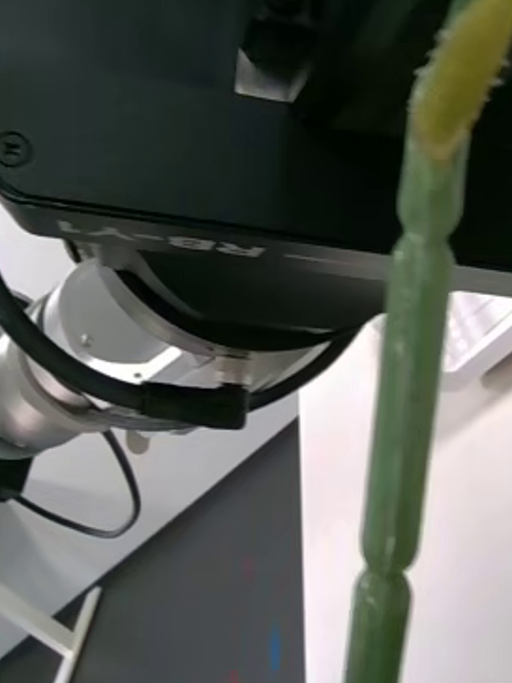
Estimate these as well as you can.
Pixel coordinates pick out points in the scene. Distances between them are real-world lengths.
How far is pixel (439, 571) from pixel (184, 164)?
Around 47.2 cm

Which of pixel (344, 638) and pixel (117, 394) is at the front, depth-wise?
Pixel (117, 394)

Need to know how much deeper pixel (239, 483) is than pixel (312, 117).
Around 269.5 cm

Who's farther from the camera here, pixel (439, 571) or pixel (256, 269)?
Pixel (439, 571)

